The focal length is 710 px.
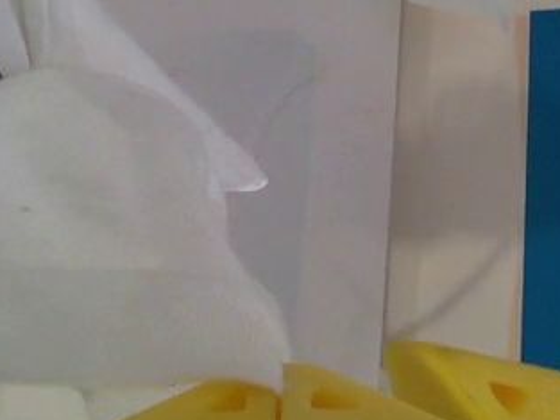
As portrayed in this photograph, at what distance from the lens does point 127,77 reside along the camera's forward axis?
0.308 meters

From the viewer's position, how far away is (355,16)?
600 millimetres

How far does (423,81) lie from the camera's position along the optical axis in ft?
2.583

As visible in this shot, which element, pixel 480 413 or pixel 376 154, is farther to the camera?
pixel 376 154

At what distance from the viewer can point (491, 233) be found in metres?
0.745

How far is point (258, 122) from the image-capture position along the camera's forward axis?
44.0 centimetres

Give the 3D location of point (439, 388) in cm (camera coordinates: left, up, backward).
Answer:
(-2.6, -2.9, -11.8)

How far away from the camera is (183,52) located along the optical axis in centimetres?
35.7

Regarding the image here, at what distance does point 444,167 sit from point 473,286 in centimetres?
13.0

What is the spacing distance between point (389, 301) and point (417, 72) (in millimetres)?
258

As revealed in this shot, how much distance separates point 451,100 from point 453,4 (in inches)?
4.70

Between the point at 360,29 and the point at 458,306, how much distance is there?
31.6 centimetres

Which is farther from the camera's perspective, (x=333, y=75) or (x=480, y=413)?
(x=333, y=75)

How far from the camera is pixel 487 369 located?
0.119m

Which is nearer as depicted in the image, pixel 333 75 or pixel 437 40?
pixel 333 75

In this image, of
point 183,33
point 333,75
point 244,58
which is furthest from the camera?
point 333,75

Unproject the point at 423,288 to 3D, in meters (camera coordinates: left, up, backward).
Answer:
(-0.153, -0.083, -0.768)

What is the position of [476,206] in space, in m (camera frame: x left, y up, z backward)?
(-0.209, 0.005, -0.753)

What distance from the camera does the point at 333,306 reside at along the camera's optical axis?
58.2cm

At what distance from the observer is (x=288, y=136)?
1.590 feet

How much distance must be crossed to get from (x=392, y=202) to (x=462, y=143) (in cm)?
10.0

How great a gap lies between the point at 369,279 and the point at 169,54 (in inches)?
14.82

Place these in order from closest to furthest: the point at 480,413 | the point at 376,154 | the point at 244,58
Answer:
the point at 480,413 → the point at 244,58 → the point at 376,154
